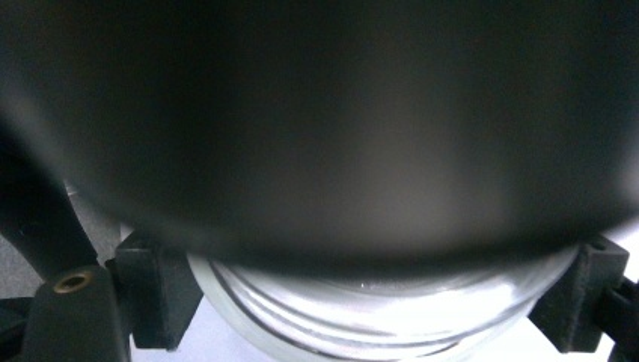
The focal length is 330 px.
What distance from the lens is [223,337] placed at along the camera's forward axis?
18.0 centimetres

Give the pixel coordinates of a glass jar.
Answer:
(369,320)
